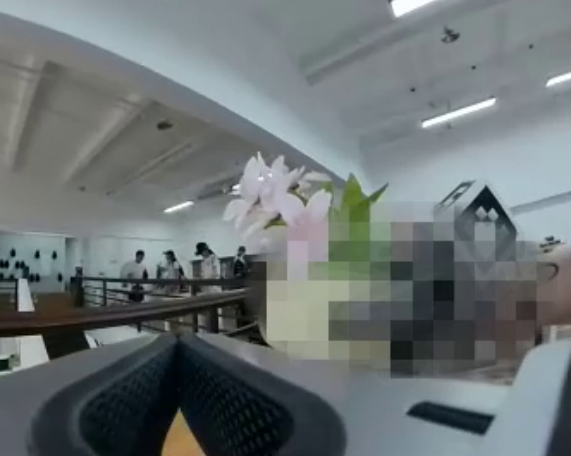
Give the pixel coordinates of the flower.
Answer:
(296, 205)

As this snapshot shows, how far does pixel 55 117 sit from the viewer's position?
114.16 inches

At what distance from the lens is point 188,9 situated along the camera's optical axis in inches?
58.54

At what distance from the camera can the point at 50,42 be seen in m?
0.637

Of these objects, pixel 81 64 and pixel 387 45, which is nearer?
pixel 81 64

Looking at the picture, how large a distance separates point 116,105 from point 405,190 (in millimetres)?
5915

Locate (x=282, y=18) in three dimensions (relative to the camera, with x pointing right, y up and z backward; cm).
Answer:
(15.6, 231.6, -251.4)

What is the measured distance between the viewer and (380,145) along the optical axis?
6.094 m

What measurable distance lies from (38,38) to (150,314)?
1.316m

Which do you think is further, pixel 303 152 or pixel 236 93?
pixel 303 152

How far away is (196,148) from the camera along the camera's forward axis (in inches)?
192.09

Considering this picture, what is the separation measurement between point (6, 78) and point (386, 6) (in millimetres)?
4972

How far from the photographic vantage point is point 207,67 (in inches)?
59.81

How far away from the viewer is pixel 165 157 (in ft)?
15.910

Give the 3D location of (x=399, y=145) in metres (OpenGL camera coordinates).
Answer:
(2.634, 1.762, -5.958)

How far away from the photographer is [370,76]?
12.827ft

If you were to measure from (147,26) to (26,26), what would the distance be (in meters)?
0.723

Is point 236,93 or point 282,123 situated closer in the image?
point 236,93
